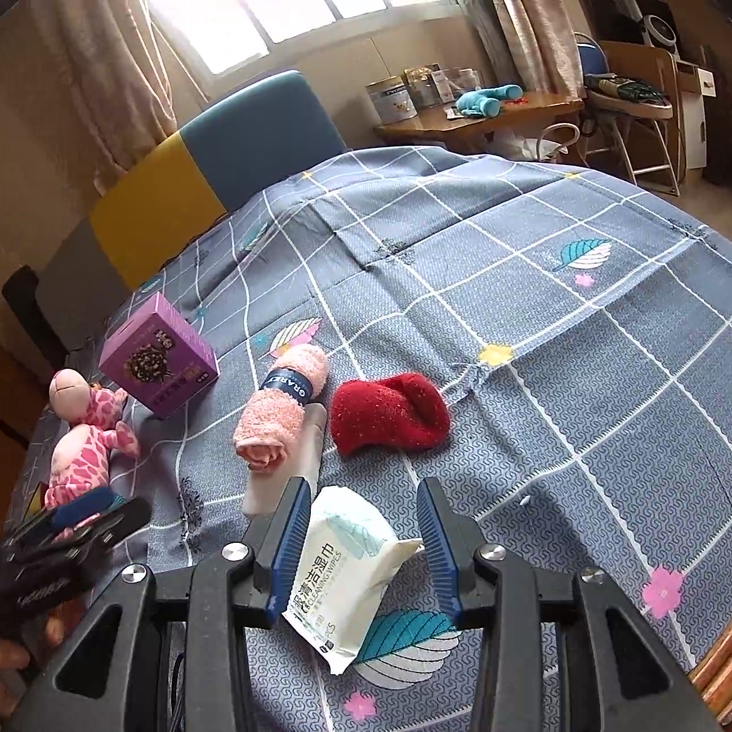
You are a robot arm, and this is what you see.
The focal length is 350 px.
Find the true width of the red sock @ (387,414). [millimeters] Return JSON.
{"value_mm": 52}
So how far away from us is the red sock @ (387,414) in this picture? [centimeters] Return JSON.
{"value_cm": 23.5}
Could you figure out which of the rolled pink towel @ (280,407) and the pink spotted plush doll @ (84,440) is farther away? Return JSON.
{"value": "pink spotted plush doll"}
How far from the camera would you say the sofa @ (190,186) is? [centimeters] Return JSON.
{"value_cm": 72.7}
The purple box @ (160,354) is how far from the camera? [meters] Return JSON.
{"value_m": 0.336}
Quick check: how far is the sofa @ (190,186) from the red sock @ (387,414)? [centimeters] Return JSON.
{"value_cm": 89.5}
